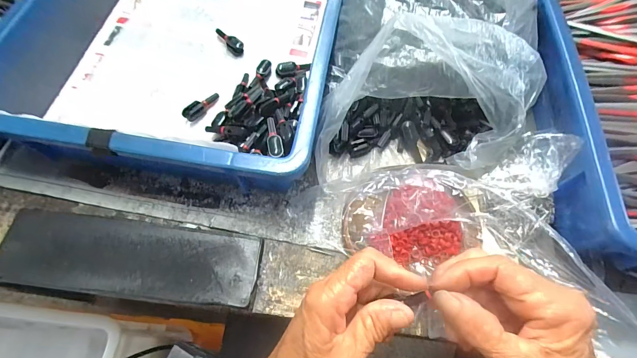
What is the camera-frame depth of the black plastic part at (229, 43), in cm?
37.4
